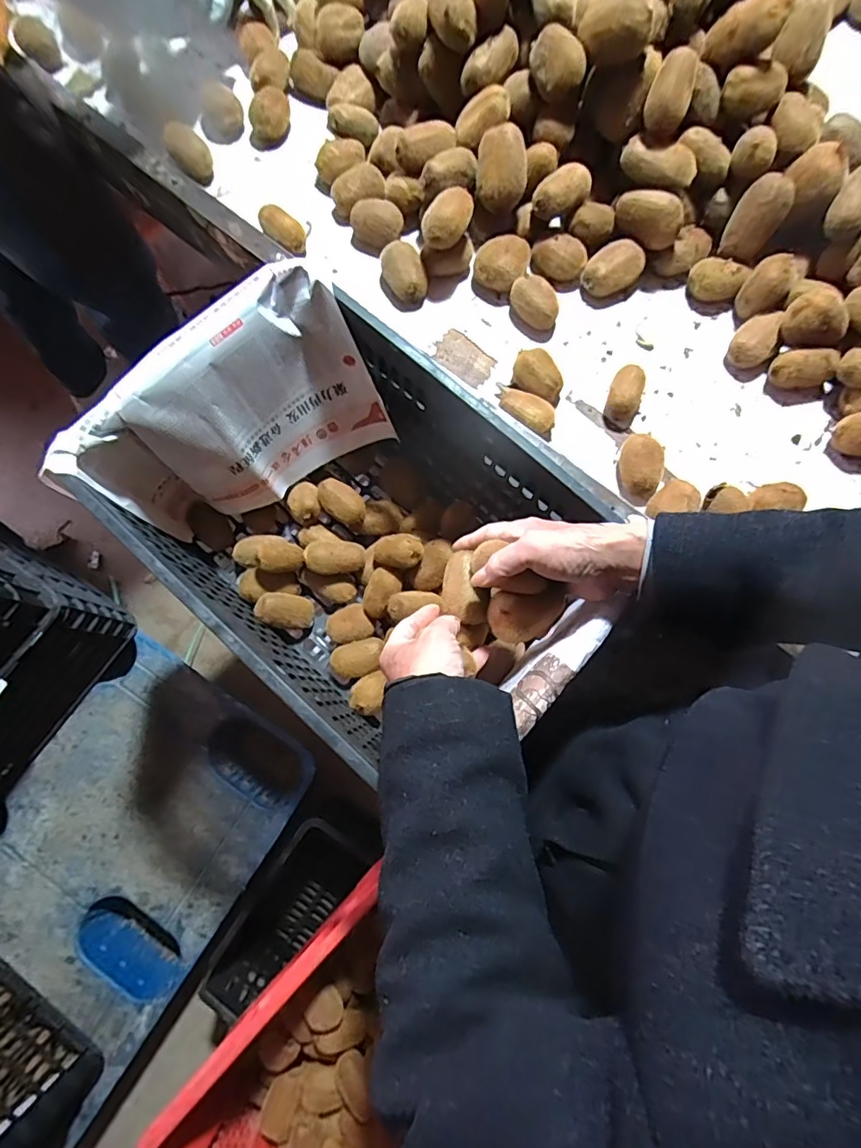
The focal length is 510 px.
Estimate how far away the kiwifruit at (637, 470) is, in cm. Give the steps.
Edges: (640, 434), (640, 506)
Physical span ≈ 8.0 cm
Span in pixels = 506 - 434 = 72 px
Distance from the camera = focal length · physical span / span in pixels = 510 · 8.0 / 72 = 56.7 cm
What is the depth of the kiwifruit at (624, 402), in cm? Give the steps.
Edges: (632, 364), (615, 431)
Physical span ≈ 7.9 cm
Span in pixels = √((632 - 615)² + (431 - 364)²) = 69 px
Distance from the camera = focal length · physical span / span in pixels = 510 · 7.9 / 69 = 58.4 cm
